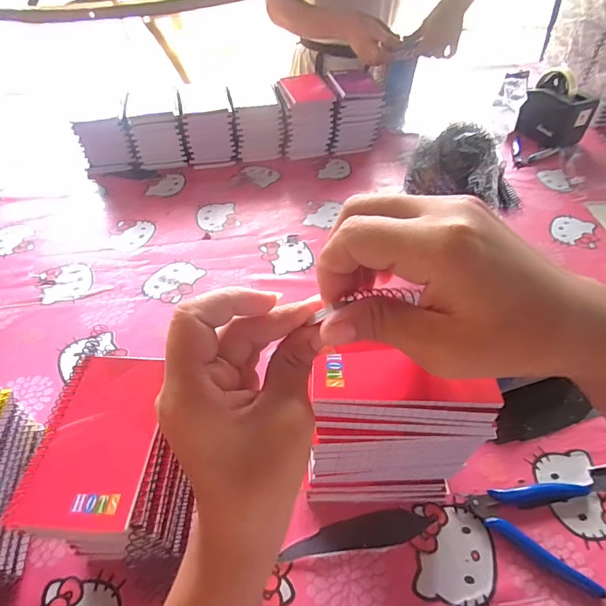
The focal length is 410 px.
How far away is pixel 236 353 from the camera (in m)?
0.192

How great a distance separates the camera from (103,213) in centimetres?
70.6

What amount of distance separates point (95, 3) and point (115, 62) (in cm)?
17.7

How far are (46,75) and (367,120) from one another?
1434 mm

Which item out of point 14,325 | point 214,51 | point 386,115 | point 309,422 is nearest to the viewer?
point 309,422

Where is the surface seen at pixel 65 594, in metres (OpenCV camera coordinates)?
(-0.195, 0.239, 0.339)

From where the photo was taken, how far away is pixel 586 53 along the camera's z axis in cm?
94.2

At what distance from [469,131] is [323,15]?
2.340ft

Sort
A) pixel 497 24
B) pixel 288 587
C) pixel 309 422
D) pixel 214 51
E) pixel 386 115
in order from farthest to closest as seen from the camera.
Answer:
pixel 497 24 > pixel 214 51 > pixel 386 115 > pixel 288 587 > pixel 309 422

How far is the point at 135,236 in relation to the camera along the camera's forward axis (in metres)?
0.662

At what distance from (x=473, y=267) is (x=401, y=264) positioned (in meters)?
0.026

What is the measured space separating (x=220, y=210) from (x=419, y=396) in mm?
524

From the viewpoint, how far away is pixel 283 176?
787 mm

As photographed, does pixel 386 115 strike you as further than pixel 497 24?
No

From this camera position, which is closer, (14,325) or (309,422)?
(309,422)

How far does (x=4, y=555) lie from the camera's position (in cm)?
33.1

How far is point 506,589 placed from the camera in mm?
341

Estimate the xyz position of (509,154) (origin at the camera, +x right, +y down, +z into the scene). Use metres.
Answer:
(0.422, -0.304, 0.843)

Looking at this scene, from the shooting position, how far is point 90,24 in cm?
144.3

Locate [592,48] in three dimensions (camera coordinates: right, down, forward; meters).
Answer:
(0.647, -0.568, 0.922)

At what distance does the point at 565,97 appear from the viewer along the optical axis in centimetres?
84.0

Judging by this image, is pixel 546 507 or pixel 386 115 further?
pixel 386 115

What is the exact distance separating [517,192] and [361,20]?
1.676ft
